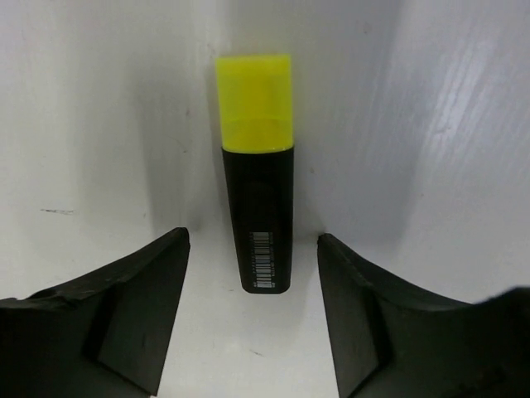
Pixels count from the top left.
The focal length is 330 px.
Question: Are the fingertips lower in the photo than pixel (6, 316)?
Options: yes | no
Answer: no

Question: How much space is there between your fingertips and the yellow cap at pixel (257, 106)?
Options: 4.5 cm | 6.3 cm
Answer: 6.3 cm

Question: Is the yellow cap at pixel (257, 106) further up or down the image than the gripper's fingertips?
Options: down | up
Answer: up

